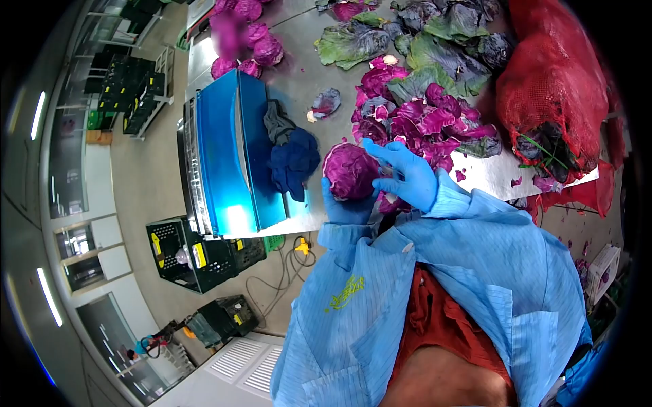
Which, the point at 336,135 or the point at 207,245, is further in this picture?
the point at 207,245

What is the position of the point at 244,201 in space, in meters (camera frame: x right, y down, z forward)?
(-0.195, -0.010, 0.522)

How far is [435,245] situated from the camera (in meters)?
0.228

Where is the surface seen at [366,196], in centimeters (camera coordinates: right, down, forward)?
(9.8, -1.8, 41.9)

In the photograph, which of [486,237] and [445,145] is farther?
[445,145]

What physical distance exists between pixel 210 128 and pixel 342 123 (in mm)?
394

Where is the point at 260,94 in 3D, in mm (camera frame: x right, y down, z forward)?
(-192, -364, 598)

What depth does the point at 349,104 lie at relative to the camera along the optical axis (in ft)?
1.806

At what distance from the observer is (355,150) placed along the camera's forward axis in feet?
1.206

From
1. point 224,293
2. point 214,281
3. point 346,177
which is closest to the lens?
point 346,177

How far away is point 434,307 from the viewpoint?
0.541ft

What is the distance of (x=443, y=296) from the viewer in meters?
0.174

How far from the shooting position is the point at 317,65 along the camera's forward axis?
55.6 cm

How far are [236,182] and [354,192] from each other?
1.039ft

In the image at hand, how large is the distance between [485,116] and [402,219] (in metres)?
0.389

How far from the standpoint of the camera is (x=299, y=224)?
0.655 m

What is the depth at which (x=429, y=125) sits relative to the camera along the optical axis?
1.406 ft

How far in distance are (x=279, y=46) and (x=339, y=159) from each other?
463 mm

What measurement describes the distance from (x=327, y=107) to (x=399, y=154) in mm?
353

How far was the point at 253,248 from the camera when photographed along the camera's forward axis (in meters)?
1.205

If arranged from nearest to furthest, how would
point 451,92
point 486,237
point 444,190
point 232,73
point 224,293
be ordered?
point 486,237 < point 444,190 < point 451,92 < point 232,73 < point 224,293

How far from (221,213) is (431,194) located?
53.3 cm

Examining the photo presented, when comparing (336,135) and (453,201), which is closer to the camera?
(453,201)
